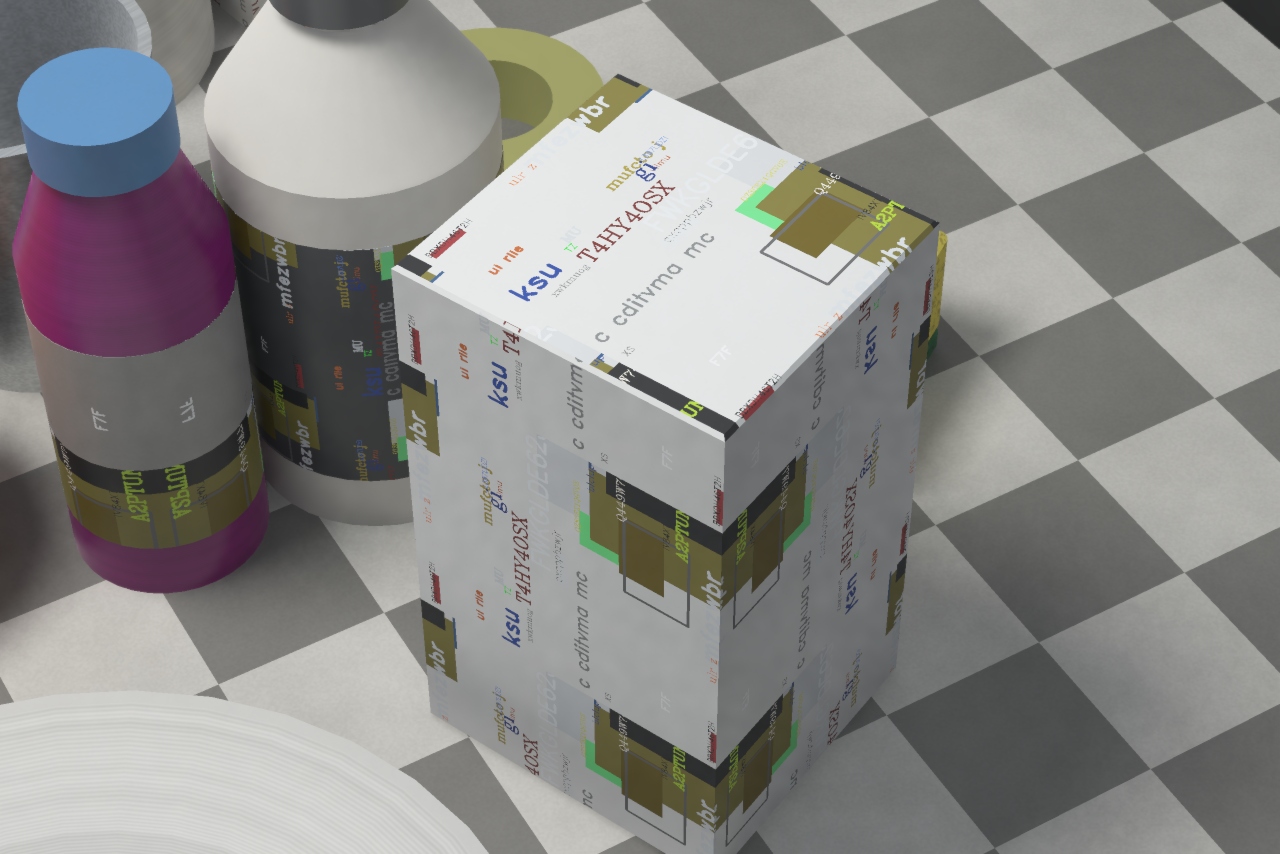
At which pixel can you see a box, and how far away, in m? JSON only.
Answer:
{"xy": [663, 461], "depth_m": 0.493}

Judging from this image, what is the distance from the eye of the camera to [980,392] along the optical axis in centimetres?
66.8

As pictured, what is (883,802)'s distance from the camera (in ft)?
1.922

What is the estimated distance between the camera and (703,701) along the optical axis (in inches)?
20.95

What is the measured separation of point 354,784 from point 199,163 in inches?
8.52

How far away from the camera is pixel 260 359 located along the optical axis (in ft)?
2.018

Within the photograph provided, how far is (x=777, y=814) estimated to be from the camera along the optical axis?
584 millimetres

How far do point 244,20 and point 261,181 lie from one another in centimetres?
20.2

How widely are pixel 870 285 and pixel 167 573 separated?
0.637 ft

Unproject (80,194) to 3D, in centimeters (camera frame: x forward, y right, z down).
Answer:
(55.1, -10.9, -4.5)

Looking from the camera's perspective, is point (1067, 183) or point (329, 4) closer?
point (329, 4)

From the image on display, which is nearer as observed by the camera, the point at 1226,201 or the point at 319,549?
the point at 319,549

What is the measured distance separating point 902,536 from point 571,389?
0.348ft

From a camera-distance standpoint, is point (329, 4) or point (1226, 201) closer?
point (329, 4)

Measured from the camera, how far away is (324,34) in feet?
1.840

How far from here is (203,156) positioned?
0.728 metres

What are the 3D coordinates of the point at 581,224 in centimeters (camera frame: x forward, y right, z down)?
(51.6, -1.1, -3.7)

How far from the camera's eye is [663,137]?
1.747 feet
